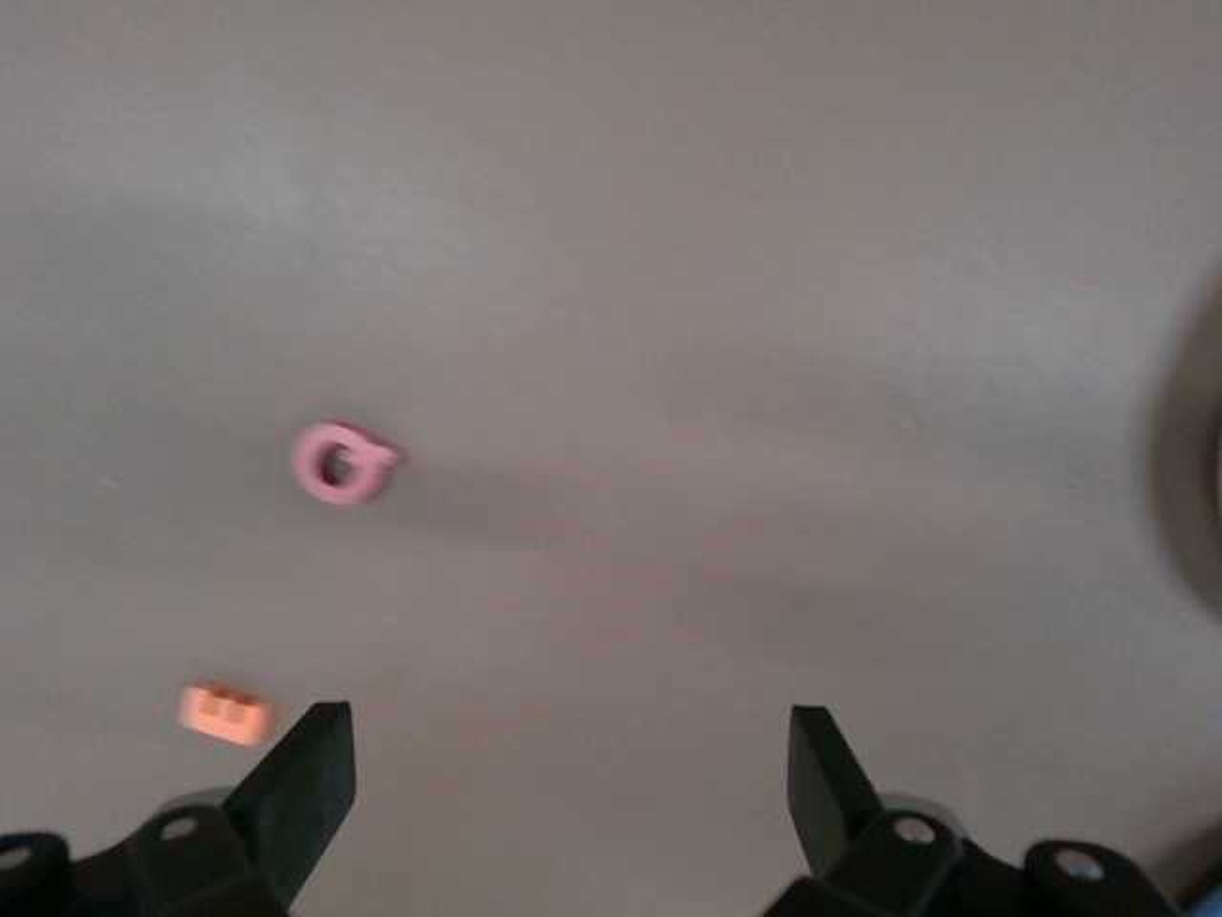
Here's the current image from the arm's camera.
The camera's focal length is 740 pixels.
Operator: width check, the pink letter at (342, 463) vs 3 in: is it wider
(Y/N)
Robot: N
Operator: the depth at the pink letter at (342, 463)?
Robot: approximately 12.0 in
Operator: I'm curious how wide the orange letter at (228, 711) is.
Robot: approximately 0.9 in
